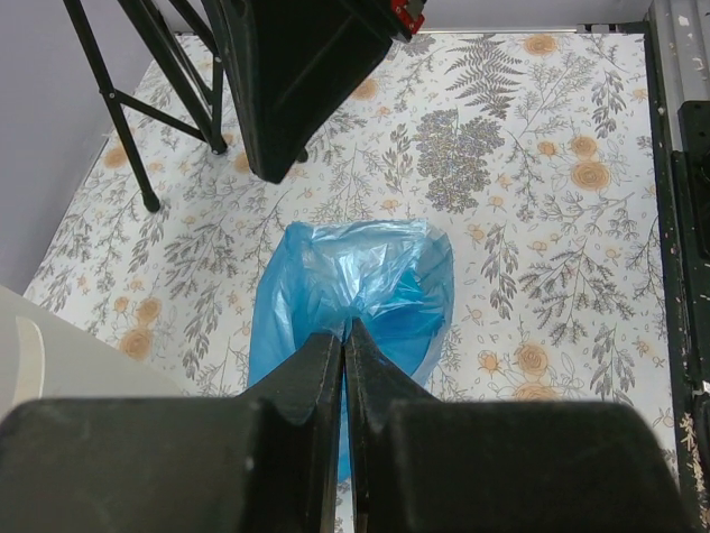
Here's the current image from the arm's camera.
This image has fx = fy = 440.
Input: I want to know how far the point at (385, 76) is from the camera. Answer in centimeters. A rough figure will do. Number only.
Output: 60
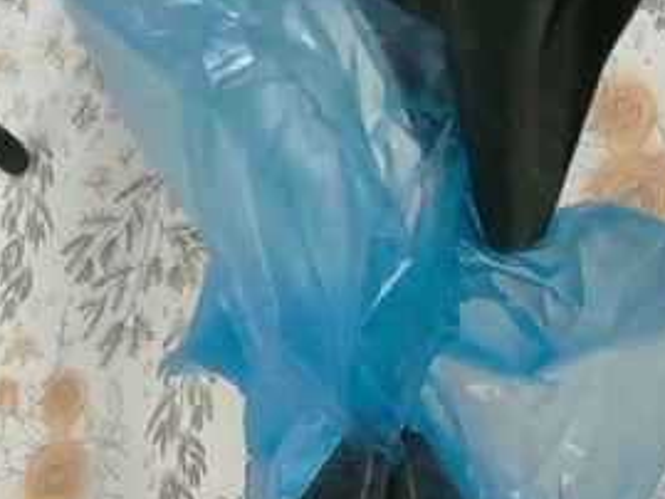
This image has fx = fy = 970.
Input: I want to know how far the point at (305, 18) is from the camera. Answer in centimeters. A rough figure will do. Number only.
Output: 13
